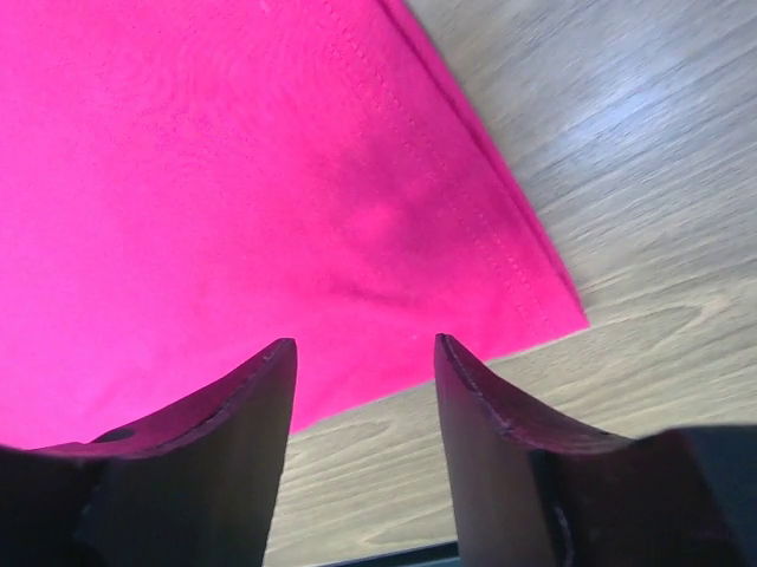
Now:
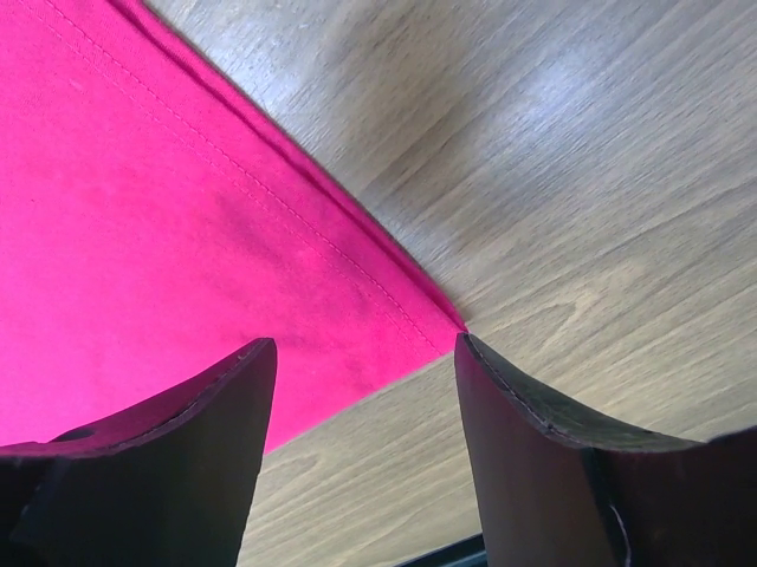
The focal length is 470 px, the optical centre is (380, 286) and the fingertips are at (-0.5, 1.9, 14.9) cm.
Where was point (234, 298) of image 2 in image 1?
[358, 249]
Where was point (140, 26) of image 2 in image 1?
out of view
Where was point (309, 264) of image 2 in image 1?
[445, 225]
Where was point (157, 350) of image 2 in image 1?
[265, 290]
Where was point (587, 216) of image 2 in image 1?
[744, 219]
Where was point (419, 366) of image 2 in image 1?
[528, 346]
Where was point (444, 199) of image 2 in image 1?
[603, 178]
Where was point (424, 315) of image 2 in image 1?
[550, 295]
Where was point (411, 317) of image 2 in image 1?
[536, 295]
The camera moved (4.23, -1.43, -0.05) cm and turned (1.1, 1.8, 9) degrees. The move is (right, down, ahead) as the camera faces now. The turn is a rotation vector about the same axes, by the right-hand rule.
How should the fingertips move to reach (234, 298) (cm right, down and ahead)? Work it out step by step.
In image 1: (358, 249)
Lens distortion: small
Corrected for the turn = (358, 249) rotated by (-1.1, -1.8, -9) degrees = (338, 263)
Shift in x = 338 − 234 = 104 px
Pixels from centre = 338 − 380 = -42 px
Depth = (focal length × move right − pixels from centre × move ahead) / shift = (470 × 4.23 − (-42) × (-0.05)) / 104 = (1988.1 − 2.1) / 104 = 1986 / 104 = 19.1 cm
Right of the camera = (x − centre x) × depth / focal length = (234 − 380) × 19.1 / 470 = -5.9 cm
Down from the camera = (y − centre y) × depth / focal length = (298 − 286) × 19.1 / 470 = 0.5 cm
From the fingertips = (right, down, depth) − fingertips = (-5.9, 0.5, 19.1) − (-0.5, 1.9, 14.9) = (-5.4, -1.4, 4.2) cm
Between the fingers? no
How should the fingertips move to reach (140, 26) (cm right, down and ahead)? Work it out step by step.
In image 1: out of view, so can't triangulate
Depth by eye ≈ 13.6 cm
Right of the camera ≈ -7.1 cm
Down from the camera ≈ -7.7 cm
From the fingertips = (right, down, depth) − fingertips = (-7.1, -7.7, 13.6) − (-0.5, 1.9, 14.9) = (-6.6, -9.6, -1.3) cm
Between the fingers? no
